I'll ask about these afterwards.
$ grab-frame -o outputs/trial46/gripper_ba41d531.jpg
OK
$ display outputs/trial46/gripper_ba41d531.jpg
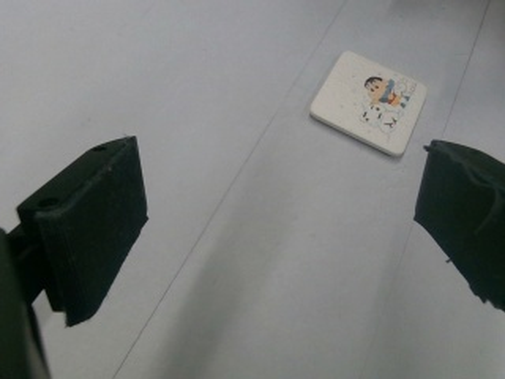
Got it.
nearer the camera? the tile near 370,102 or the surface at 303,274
the surface at 303,274

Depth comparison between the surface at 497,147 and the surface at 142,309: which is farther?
the surface at 497,147

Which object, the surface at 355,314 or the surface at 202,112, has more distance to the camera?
the surface at 202,112

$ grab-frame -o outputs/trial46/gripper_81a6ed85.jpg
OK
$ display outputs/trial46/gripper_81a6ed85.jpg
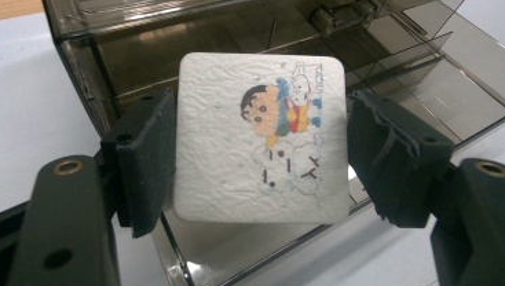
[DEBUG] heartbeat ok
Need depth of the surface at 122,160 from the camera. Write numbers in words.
six centimetres

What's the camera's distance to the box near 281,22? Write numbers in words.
fourteen centimetres

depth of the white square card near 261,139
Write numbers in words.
nine centimetres

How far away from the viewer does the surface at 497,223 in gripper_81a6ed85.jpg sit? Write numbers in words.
five centimetres

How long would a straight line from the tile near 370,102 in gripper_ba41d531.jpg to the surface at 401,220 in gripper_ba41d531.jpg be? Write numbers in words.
seven centimetres

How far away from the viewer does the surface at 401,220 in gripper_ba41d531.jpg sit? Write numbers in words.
eighteen centimetres

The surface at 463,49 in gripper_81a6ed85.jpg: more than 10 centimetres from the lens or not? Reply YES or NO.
YES

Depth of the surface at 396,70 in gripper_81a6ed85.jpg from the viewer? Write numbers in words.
twenty-four centimetres

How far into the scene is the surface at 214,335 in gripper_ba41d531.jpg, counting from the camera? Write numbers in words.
fifteen centimetres

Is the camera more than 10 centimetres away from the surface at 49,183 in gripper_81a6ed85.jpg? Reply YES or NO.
NO

